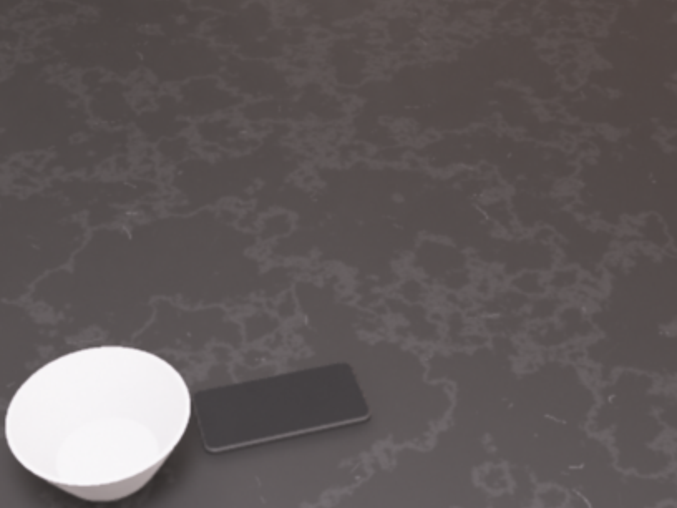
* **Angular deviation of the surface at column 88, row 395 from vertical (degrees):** 28°
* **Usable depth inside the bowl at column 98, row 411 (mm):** 58 millimeters
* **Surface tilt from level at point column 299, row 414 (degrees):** 0°
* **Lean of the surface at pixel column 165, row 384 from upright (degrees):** 25°
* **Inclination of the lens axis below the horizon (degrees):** 40°
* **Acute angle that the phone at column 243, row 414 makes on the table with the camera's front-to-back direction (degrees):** 72°
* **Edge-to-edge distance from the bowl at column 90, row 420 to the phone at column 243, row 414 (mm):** 31 millimeters
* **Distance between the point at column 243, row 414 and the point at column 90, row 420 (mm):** 138 millimeters
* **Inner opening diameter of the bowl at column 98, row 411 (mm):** 147 millimeters
